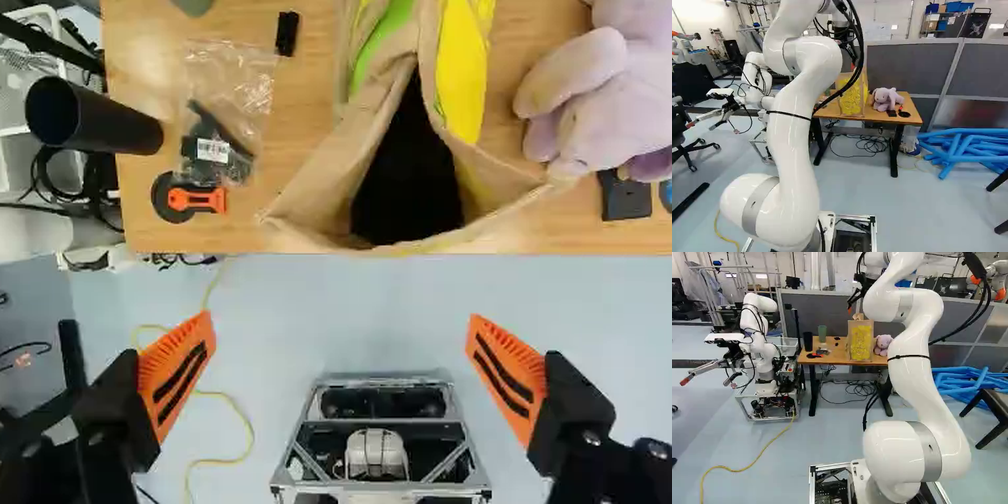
Operator: How far away does the bag at (467, 71) sit from the point where this was shot, in centimetres? Tell me briefly.
Robot: It's 36.6 cm away.
Operator: how far is it point (662, 278) to the bag at (467, 71)
Measure in centimetres. Tell me briefly.
Robot: Best guess: 126.0 cm.
Operator: Out of point (269, 365) and point (107, 136), which is closer in? Tell me briefly.
Robot: That's point (107, 136).
Operator: In terms of distance to the camera, which is greater: point (381, 305) or point (40, 82)? Tell me briefly.
Robot: My answer is point (381, 305).
Operator: I'd like the distance from the camera to point (36, 88). Measure in centimetres. Tell me briefly.
Robot: 39.4 cm or so.
